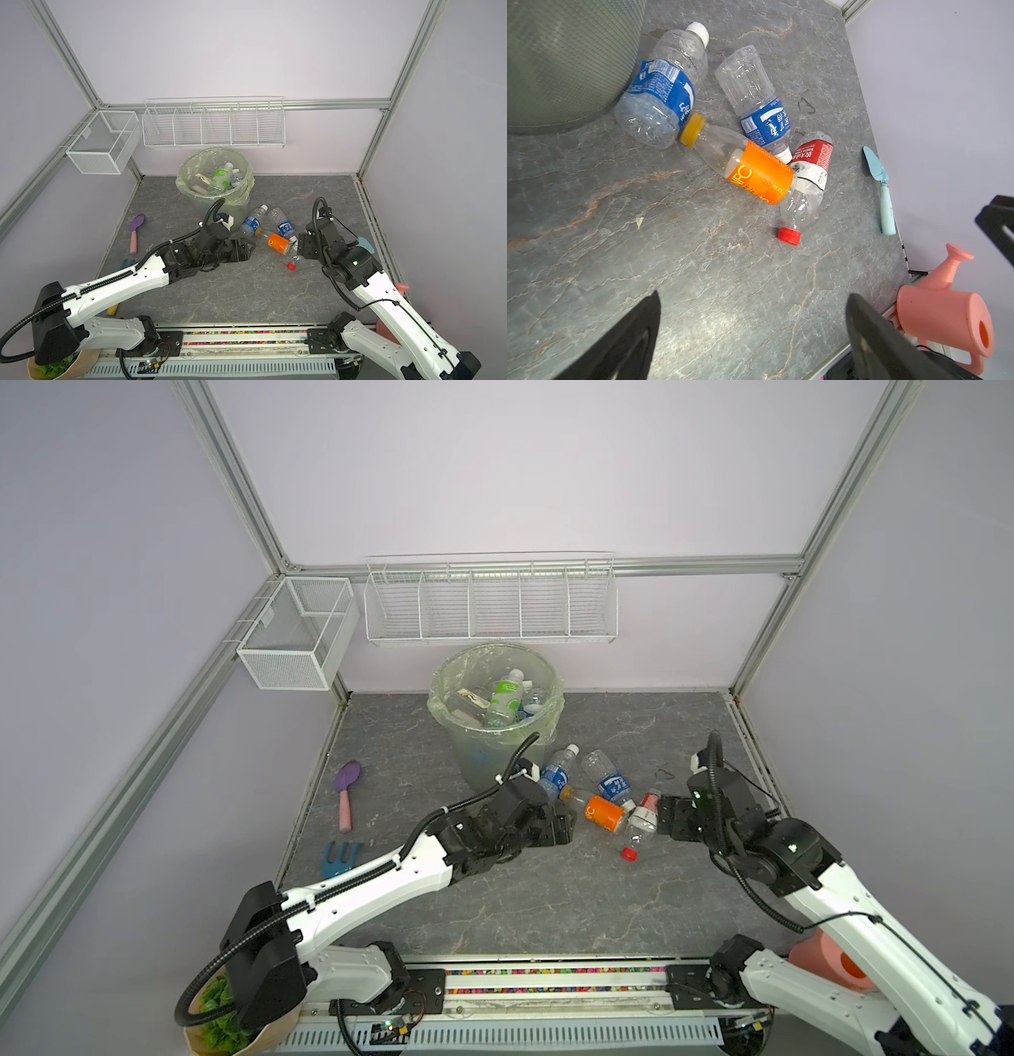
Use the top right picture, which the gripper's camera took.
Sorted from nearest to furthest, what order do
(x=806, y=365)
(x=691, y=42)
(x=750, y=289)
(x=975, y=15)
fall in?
(x=691, y=42) < (x=750, y=289) < (x=806, y=365) < (x=975, y=15)

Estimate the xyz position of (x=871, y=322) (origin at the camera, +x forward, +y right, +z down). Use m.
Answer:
(0.079, 0.039, 0.043)

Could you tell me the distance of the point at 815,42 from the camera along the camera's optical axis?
50.4cm

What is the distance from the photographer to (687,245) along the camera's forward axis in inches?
10.21

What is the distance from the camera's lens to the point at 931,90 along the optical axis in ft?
1.757

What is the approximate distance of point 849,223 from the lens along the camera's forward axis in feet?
1.466

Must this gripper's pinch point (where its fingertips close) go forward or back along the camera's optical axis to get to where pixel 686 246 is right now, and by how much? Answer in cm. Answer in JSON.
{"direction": "forward", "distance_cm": 16.4}

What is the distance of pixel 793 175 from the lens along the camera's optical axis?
31.3 centimetres

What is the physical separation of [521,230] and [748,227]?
0.239m

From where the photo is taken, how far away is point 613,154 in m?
0.231

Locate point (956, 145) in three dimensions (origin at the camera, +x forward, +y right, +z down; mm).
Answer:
(509, 437, -93)

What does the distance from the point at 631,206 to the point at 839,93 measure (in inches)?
19.48

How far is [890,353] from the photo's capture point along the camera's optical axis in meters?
0.068

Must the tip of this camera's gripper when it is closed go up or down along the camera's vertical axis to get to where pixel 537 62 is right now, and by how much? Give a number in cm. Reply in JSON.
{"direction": "up", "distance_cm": 12.7}

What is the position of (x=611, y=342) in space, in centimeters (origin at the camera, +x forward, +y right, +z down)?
(6.5, -4.7, 4.5)

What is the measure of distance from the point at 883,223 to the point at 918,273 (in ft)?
0.672

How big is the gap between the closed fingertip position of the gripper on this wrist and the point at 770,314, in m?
0.242

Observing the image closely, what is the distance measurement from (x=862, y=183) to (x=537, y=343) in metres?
0.548

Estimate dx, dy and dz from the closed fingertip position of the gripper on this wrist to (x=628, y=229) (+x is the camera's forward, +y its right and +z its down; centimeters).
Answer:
(13.2, -13.8, -0.9)

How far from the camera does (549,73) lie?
5.58 inches

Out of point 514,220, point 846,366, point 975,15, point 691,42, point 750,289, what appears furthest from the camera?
point 975,15

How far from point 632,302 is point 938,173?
2.164 feet

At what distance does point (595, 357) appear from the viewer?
0.195 feet

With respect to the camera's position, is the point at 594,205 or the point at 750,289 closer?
the point at 594,205

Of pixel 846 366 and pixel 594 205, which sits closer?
pixel 594 205

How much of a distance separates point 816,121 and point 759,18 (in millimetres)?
217

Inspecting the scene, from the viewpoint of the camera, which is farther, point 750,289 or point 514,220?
point 750,289
